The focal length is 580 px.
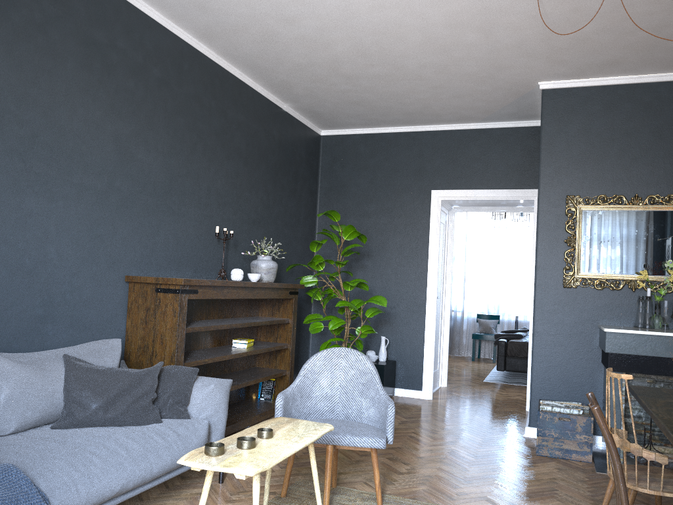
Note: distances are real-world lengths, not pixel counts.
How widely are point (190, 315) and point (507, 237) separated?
738 centimetres

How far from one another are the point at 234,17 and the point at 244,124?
4.22 ft

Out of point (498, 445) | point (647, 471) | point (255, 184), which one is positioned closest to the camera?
point (647, 471)

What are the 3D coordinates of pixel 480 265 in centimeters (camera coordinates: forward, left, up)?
(1063, -263, -8)

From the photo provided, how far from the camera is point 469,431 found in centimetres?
496

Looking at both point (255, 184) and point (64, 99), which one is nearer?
point (64, 99)

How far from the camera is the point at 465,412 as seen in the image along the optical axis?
5.71 m

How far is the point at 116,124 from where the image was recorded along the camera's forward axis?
3.72 metres

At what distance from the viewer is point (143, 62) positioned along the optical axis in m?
3.94

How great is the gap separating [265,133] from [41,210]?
276 centimetres

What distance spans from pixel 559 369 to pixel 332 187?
3282 mm

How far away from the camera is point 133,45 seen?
12.6 ft

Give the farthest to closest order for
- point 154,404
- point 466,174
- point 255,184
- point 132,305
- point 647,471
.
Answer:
point 466,174, point 255,184, point 132,305, point 154,404, point 647,471

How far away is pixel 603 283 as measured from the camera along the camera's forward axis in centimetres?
472

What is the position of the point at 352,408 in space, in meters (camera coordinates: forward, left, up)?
(3.37, -0.09, -0.85)

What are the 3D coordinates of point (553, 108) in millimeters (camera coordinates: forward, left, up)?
(4958, -1848, 1301)

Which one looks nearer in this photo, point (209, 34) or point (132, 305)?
point (132, 305)

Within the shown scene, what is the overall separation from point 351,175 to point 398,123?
793 millimetres

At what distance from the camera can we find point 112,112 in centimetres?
368

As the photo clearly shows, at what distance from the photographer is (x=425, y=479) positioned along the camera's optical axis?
364 centimetres

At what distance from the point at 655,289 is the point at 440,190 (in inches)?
96.4

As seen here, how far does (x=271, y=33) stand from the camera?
4292 millimetres

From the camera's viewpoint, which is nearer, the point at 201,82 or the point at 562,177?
the point at 201,82
